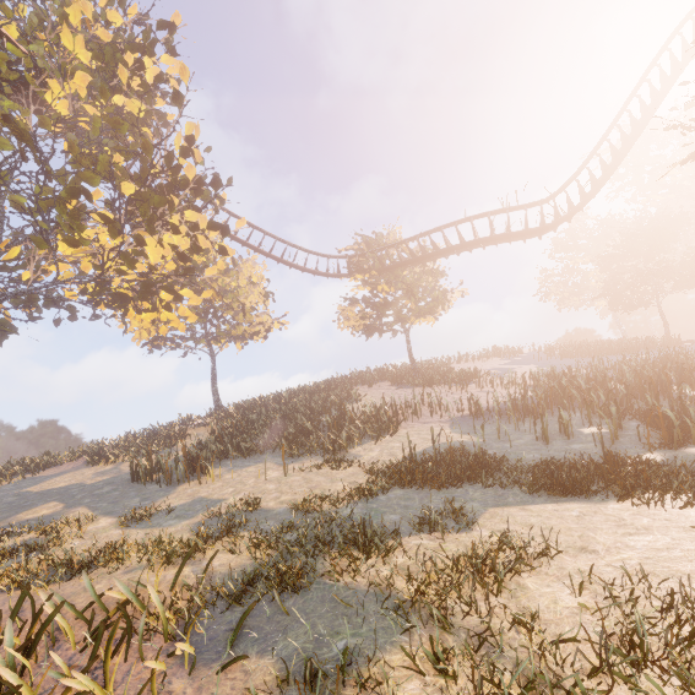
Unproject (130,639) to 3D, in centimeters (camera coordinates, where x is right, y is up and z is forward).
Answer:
(-262, -352, 456)

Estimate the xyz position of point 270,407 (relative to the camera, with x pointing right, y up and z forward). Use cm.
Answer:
(-506, -397, 2540)

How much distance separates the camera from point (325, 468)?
12986 millimetres

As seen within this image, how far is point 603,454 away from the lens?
929cm

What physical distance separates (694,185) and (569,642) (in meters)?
59.5

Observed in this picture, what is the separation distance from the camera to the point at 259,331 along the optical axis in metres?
28.5

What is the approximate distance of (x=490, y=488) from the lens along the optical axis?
8.95m

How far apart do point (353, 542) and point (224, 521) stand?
162 inches

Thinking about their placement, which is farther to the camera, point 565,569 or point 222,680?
point 565,569

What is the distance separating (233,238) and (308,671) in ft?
89.4

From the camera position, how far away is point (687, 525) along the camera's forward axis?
5977 mm

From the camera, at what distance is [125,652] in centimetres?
454

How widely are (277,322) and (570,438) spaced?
2302 centimetres

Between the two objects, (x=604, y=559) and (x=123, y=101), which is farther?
(x=123, y=101)

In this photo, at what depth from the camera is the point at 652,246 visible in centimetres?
3489

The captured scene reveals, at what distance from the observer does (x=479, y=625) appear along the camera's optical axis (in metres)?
4.37

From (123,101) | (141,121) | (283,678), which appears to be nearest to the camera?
(283,678)

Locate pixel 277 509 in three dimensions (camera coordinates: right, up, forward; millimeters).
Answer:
(-1768, -4095, 9714)

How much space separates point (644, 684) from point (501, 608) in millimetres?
1508

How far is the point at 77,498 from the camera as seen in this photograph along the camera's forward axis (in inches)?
555

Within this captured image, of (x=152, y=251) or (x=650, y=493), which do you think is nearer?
(x=650, y=493)

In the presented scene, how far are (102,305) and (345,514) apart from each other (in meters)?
15.2

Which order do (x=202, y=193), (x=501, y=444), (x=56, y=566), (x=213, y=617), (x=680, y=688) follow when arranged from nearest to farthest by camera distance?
1. (x=680, y=688)
2. (x=213, y=617)
3. (x=56, y=566)
4. (x=501, y=444)
5. (x=202, y=193)
